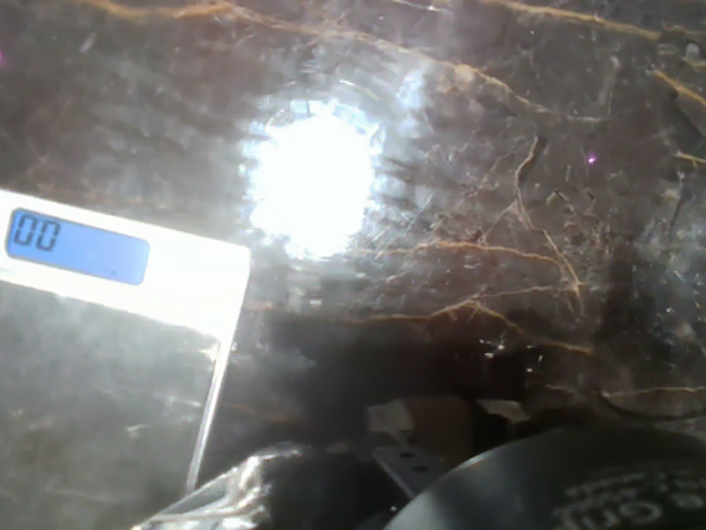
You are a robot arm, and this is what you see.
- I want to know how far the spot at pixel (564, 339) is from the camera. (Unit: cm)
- 22.4 centimeters
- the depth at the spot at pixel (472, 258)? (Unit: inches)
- 8.7 inches
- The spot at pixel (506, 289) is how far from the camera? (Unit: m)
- 0.222 meters
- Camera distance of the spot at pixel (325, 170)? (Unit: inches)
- 8.6 inches
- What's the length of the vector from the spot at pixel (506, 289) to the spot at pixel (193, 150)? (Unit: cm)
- 11.2 centimeters
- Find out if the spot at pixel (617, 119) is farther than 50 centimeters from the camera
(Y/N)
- N
